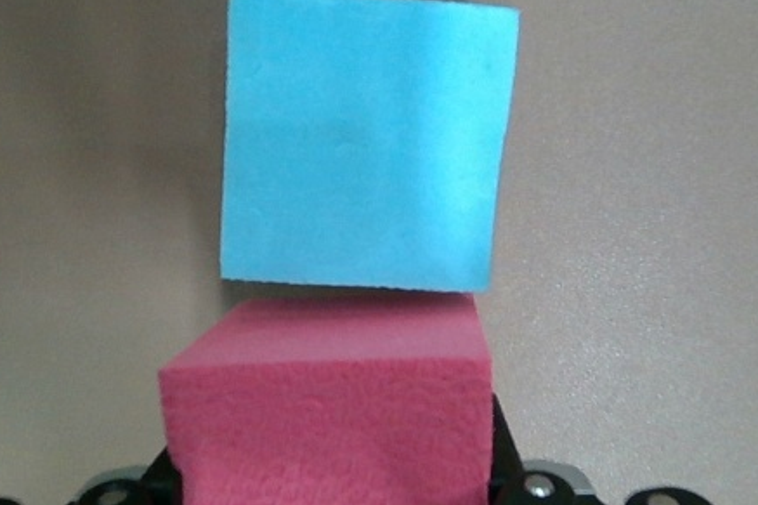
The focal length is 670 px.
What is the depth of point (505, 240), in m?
0.203
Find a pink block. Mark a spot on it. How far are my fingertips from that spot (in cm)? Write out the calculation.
Where the fingertips would meet: at (349, 420), depth ≈ 16.4 cm
Pink block: at (330, 420), depth ≈ 11.4 cm
Ahead = object depth - fingertip depth = 11.4 - 16.4 = -5.0 cm
Right of the fingertips ≈ 0.0 cm
Down from the fingertips ≈ -1.8 cm
Distance = √(ahead² + right² + down²) = √((-5.0)² + 0.0² + (-1.8)²) = 5.3 cm
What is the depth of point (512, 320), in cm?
20.7
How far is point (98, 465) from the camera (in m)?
0.225
